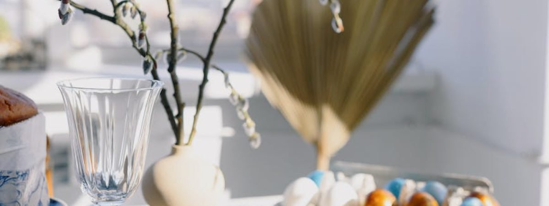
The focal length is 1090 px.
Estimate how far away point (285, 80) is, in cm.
161.3
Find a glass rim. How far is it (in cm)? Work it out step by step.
Pixel: (153, 81)
Edges: (55, 83), (163, 84)
Size in the image = sqrt((163 - 55)**2 + (84 - 83)**2) = 108 px
True size ~ 10.2 cm
Depth = focal length * true size / size in the image = 1090 * 10.2 / 108 = 102.9 cm
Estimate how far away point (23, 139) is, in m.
1.00
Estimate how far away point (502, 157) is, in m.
1.62
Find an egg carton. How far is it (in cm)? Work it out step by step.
Pixel: (417, 176)
Edges: (332, 165), (492, 187)
Size in the image = sqrt((492 - 332)**2 + (187 - 165)**2) = 162 px
True size ~ 18.9 cm
Depth = focal length * true size / size in the image = 1090 * 18.9 / 162 = 127.2 cm
